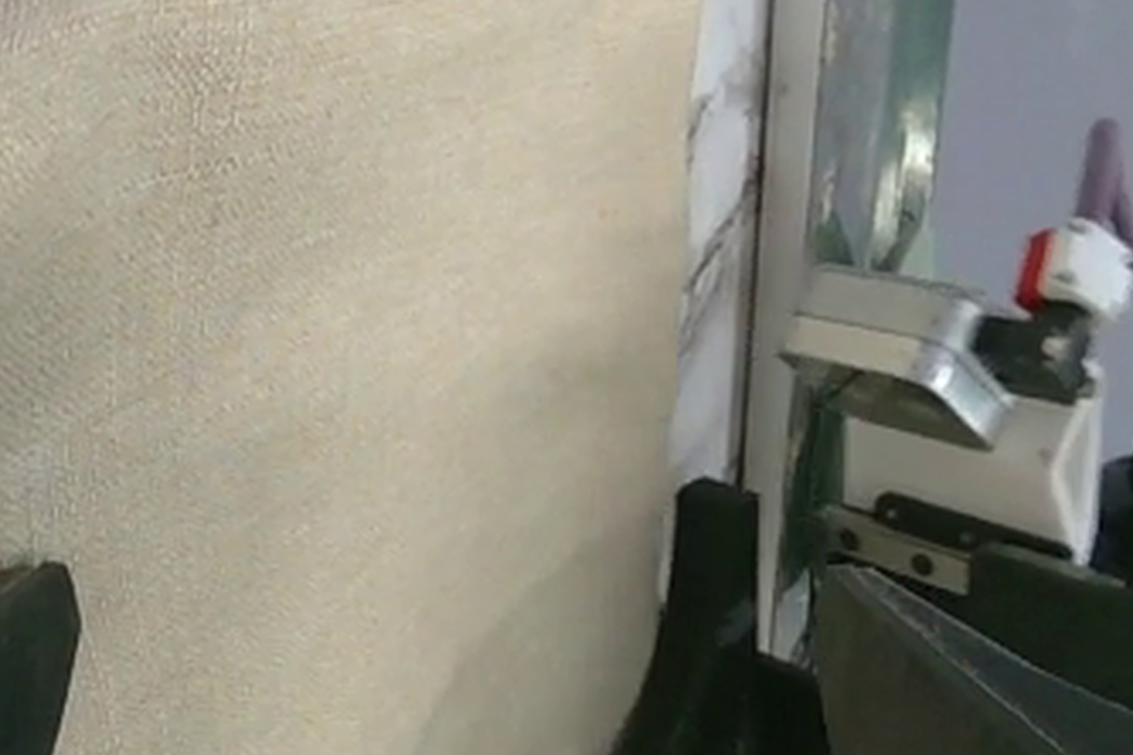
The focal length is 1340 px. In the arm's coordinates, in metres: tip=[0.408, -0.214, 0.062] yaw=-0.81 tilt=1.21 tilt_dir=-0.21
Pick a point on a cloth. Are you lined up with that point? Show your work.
Cloth: pixel (233, 283)
Spot straight below the gripper: (160, 540)
Gap right in the image ≈ 0.014 m
Gap up in the image ≈ 0.029 m
Image right, in the arm's axes = (cos(yaw), sin(yaw)) = (cos(-0.81), sin(-0.81)) = (0.689, -0.724)
Image up, in the arm's axes = (-sin(yaw), cos(yaw)) = (0.724, 0.689)
Move = gap right × image right + gap up × image up = 0.014 × (0.689, -0.724) + 0.029 × (0.724, 0.689) = (0.031, 0.010) m
Target = tip + move = (0.408, -0.214) + (0.031, 0.010) = (0.439, -0.204) m
Distance to move = √(0.031² + 0.010²) = 0.033 m
Lined up (within 0.02 m)? 0.033 ≥ 0.02, so no
